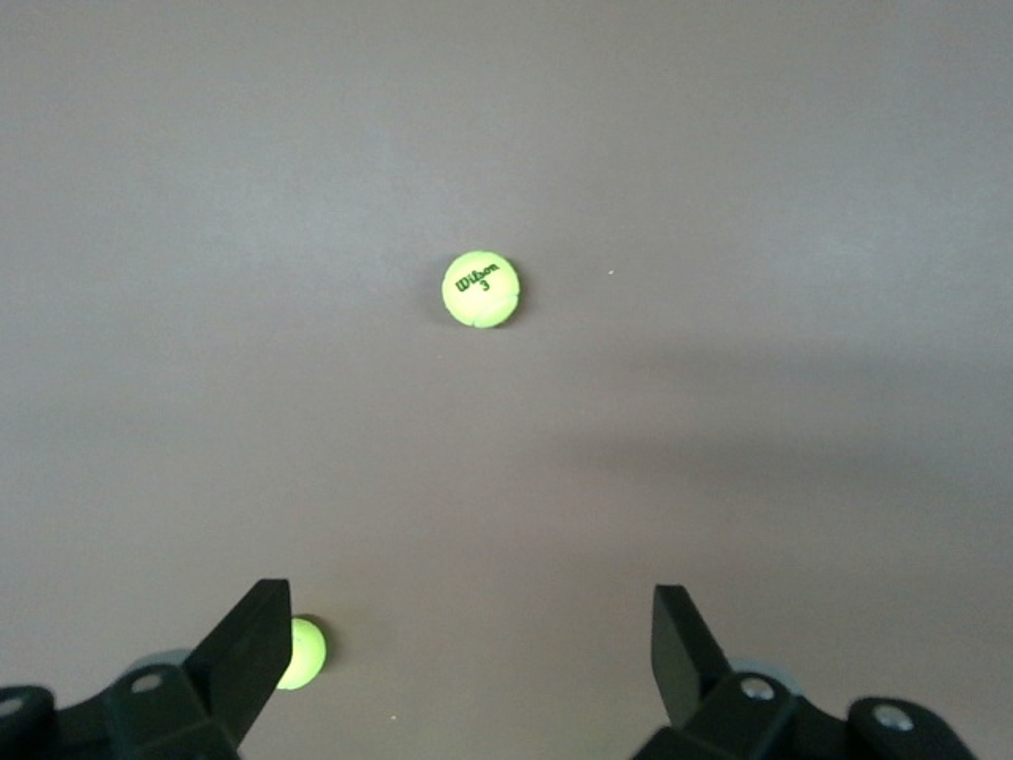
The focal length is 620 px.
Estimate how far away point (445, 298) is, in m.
0.549
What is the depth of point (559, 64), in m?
0.555
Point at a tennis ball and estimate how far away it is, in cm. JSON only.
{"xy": [480, 284], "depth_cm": 52.8}
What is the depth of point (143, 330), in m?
0.610
